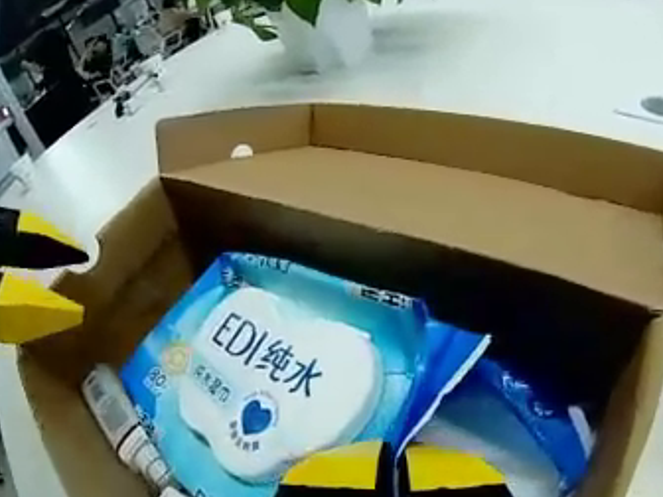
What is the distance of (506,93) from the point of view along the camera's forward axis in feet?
1.23

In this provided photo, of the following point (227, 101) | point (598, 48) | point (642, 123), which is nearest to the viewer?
point (642, 123)

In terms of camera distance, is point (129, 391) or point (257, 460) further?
point (129, 391)

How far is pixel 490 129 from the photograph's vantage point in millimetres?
257

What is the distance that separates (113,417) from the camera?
0.676 ft

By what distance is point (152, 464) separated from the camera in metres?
0.18

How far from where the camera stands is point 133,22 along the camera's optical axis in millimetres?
5146

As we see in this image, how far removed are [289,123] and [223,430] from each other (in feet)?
0.88

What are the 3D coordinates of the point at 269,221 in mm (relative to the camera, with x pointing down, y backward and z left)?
(-13, -200, 30)

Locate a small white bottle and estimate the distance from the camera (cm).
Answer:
(119,417), 20.5 cm

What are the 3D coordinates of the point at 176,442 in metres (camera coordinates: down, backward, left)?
(0.086, -0.164, 0.072)

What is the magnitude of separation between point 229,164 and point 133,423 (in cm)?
18.3

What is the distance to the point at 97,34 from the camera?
16.320ft

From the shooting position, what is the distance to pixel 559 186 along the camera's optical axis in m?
0.23

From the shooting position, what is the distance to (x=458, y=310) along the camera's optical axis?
14.4 centimetres

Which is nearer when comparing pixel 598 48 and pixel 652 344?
pixel 652 344

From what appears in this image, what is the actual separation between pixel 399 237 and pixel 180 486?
14.1 centimetres

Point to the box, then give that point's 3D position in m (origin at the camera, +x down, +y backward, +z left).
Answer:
[433, 200], at (-0.023, -0.191, -0.048)

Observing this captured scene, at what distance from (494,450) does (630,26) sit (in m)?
0.65
